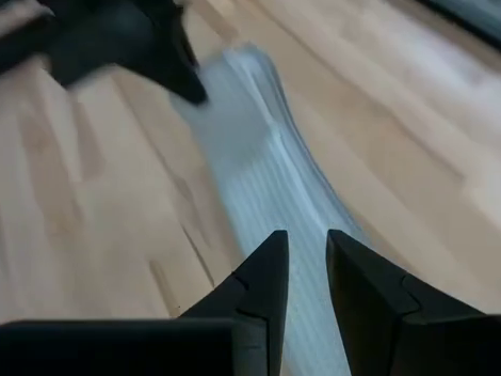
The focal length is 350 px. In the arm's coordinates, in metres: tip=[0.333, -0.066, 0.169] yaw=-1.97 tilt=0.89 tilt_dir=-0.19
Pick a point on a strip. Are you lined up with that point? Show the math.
Strip: pixel (260, 160)
Where the gripper would land, going straight down: (353, 328)
Offset right in the image ≈ -0.075 m
Offset up in the image ≈ 0.156 m
Image right, in the arm's axes = (cos(yaw), sin(yaw)) = (cos(-1.97), sin(-1.97)) = (-0.389, -0.921)
Image up, in the arm's axes = (-sin(yaw), cos(yaw)) = (0.921, -0.389)
Move = offset right * image right + offset up * image up = -0.075 * (-0.389, -0.921) + 0.156 * (0.921, -0.389) = (0.173, 0.008) m
Goal = tip + move = (0.333, -0.066) + (0.173, 0.008) = (0.506, -0.058) m
Length of the move = sqrt(0.173^2 + 0.008^2) = 0.173 m
Lined up (within 0.02 m)? 0.173 >= 0.02, so no
